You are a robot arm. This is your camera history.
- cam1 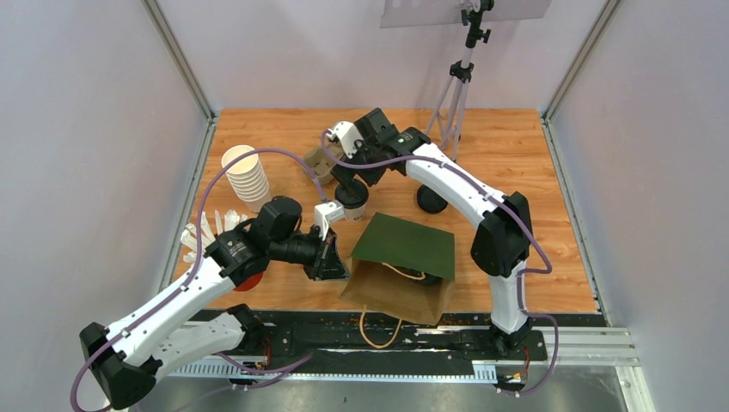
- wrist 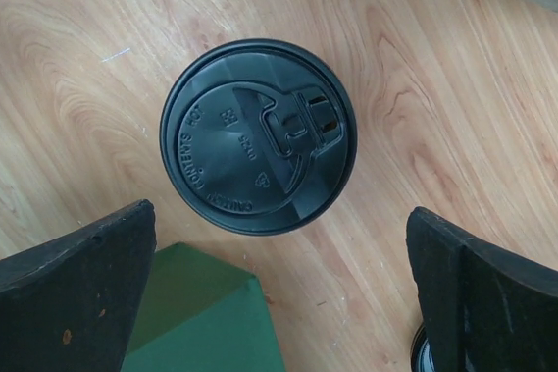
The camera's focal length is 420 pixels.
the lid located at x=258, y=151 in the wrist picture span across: 8.5 centimetres
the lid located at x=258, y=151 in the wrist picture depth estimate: 18.2 centimetres
